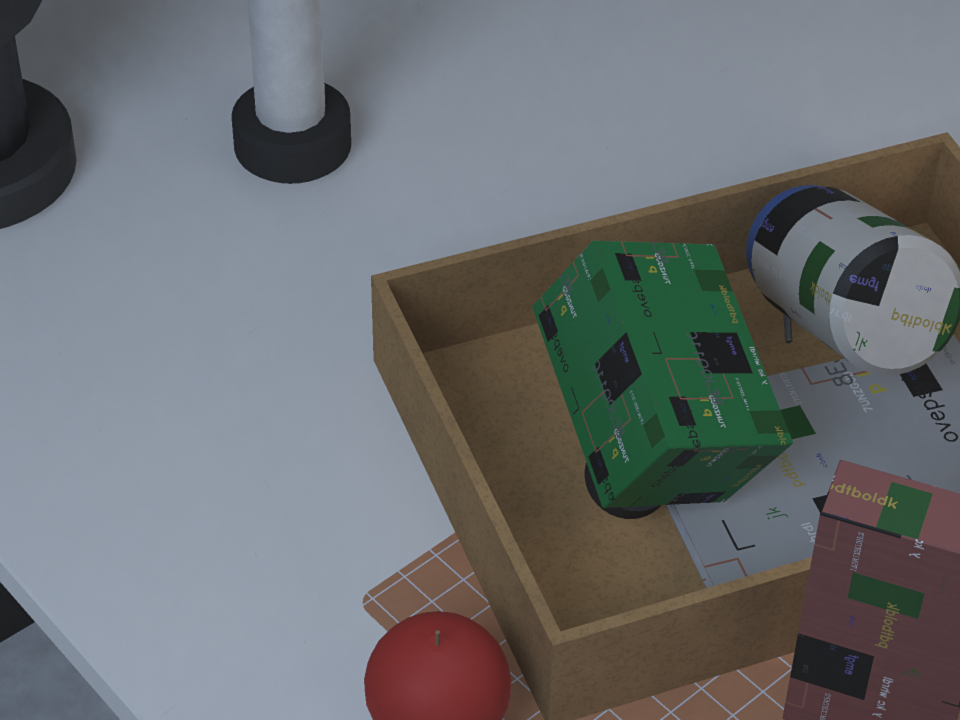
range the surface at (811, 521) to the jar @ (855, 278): 0.15 meters
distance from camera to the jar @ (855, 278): 1.33 meters
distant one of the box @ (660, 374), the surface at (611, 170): the surface at (611, 170)
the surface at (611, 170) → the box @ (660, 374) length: 0.34 meters
